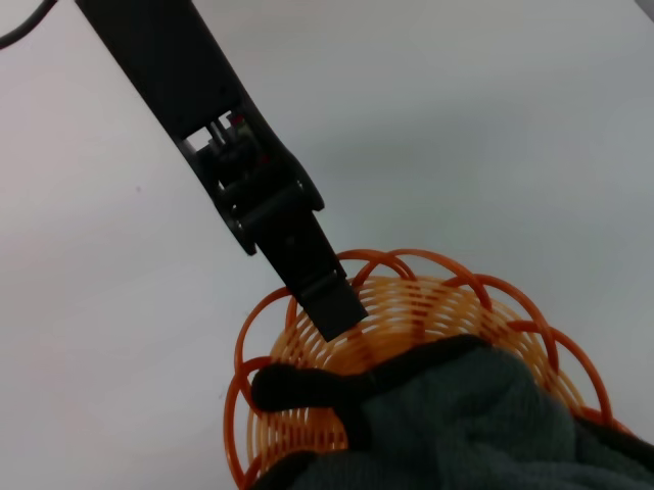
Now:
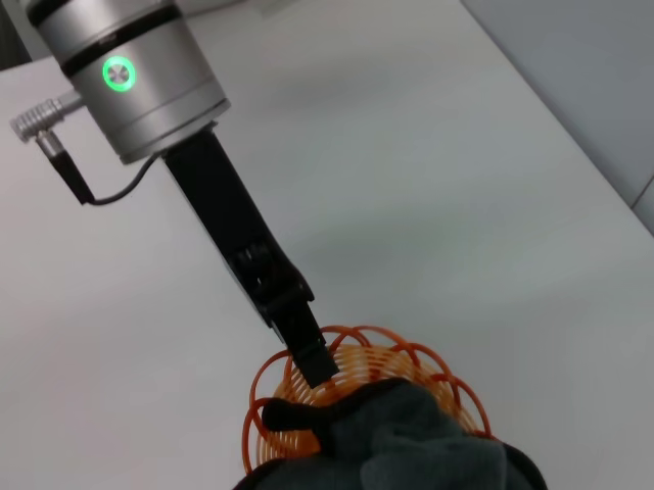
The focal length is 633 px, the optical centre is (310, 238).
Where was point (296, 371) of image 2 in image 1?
[304, 316]
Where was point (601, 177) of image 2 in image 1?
out of view
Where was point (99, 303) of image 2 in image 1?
[50, 223]
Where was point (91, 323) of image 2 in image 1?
[40, 248]
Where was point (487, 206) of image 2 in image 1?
[550, 84]
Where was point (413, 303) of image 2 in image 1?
[453, 213]
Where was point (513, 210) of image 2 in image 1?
[584, 88]
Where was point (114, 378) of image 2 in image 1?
[73, 317]
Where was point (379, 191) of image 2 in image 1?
[407, 68]
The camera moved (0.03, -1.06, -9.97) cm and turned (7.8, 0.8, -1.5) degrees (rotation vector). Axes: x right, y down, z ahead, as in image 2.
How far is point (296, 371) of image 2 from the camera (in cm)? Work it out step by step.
Match in image 1: (304, 316)
Lens distortion: small
With the camera's turn undone = (304, 316) rotated by (-7.8, -0.8, 1.5) degrees = (292, 405)
Shift in y = 405 - 371 = 34 px
Pixels from centre = 405 - 238 = 167 px
Depth = (focal length * move down - pixels from centre * move ahead) / shift = (633 * (-1.06) - 167 * (-9.97)) / 34 = (-670.98 - (-1664.99)) / 34 = 994.01 / 34 = 29.2 cm
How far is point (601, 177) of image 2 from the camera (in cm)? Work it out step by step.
Match in image 1: out of view, so can't triangulate
Depth by eye ≈ 48.6 cm
